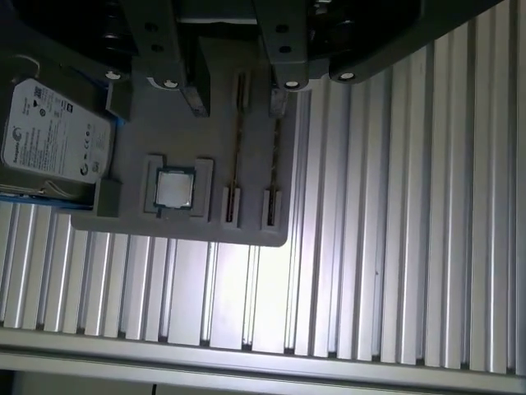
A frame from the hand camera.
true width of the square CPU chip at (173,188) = 33 mm
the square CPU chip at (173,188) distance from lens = 292 mm
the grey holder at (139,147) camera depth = 308 mm
